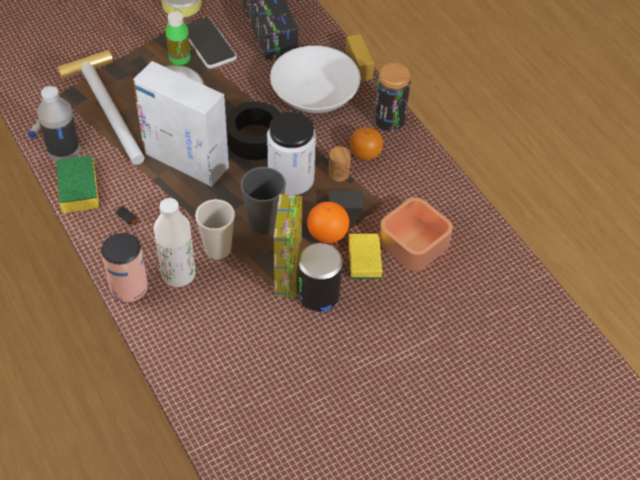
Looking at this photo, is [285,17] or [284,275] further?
[285,17]

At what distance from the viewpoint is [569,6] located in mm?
3470

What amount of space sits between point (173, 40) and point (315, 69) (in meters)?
0.296

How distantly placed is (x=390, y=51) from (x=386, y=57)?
31 mm

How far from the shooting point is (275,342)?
1.815m

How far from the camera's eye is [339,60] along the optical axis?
218.5 cm

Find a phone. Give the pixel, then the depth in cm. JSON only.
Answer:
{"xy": [209, 43], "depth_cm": 224.4}

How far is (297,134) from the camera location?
1.907m

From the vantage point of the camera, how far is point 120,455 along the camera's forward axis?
2.473 metres

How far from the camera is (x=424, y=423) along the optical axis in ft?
5.675

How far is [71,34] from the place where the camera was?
226.2cm

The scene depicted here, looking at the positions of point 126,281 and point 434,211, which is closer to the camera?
point 126,281

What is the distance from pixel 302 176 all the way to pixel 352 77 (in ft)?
0.998

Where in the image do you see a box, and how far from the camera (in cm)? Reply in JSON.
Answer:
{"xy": [182, 123], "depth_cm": 191.9}

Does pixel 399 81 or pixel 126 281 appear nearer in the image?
pixel 126 281

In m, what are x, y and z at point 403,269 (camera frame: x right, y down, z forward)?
(0.151, 0.053, 1.914)

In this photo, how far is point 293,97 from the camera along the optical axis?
2.160 metres

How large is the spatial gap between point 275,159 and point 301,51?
0.349 metres

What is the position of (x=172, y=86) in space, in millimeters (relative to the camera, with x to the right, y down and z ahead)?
(-264, -275, 1897)
